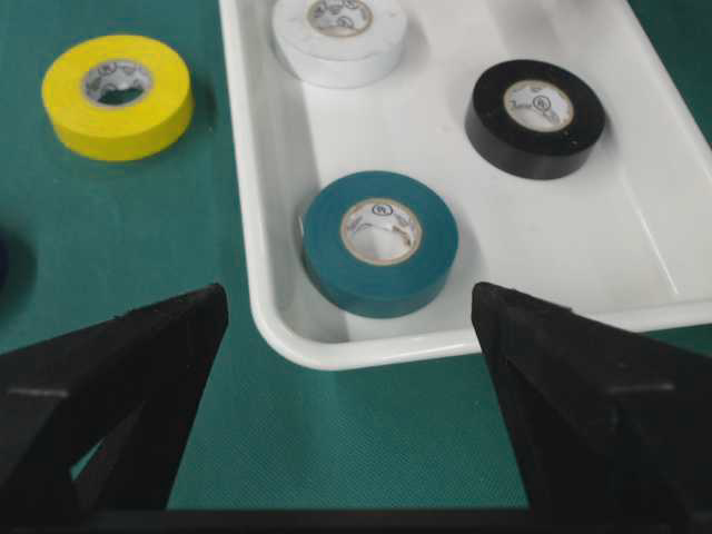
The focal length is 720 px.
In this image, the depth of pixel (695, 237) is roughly 13.3 inches.
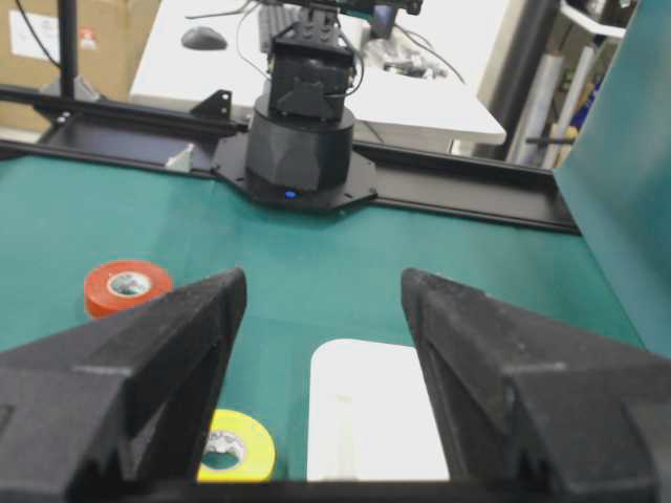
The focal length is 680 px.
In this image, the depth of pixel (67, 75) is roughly 36.6 inches.
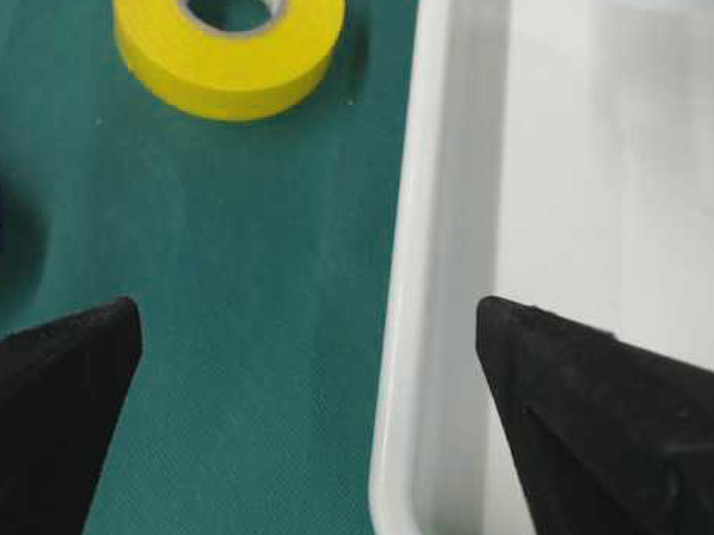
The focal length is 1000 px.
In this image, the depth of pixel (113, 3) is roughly 12.4 inches.
